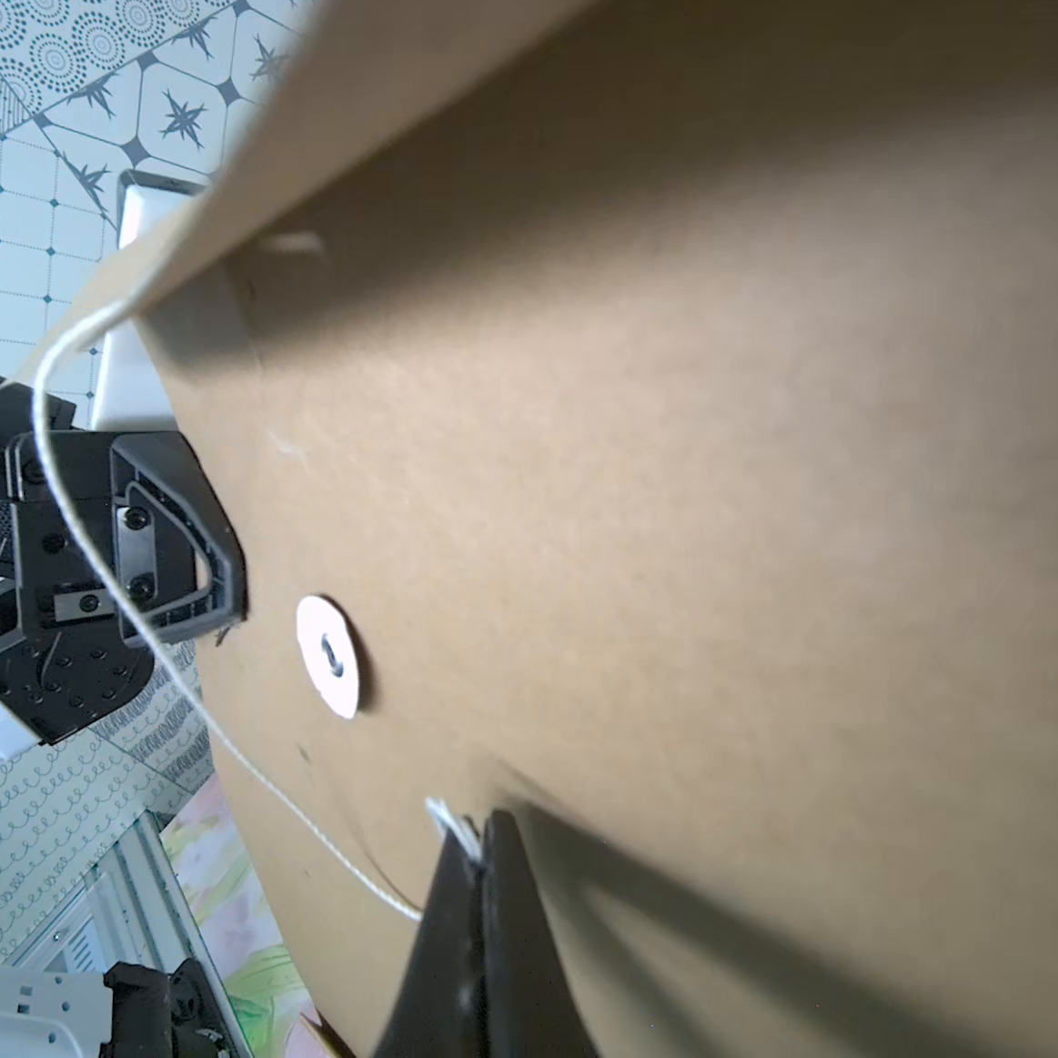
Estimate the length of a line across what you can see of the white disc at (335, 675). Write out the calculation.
Actual size ≈ 2.6 cm
Edge pixels: (310, 596), (350, 719)
Size in the image = √((350 − 310)² + (719 − 596)²) = 129 px
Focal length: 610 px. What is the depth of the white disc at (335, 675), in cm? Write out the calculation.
Depth = focal length × actual size / size in the image = 610 × 2.6 / 129 = 12.3 cm
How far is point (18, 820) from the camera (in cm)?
66.5
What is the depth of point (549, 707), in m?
0.080
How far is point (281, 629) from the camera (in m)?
0.157
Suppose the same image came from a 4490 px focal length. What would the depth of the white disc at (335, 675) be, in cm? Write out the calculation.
Depth = focal length × actual size / size in the image = 4490 × 2.6 / 129 = 90.5 cm
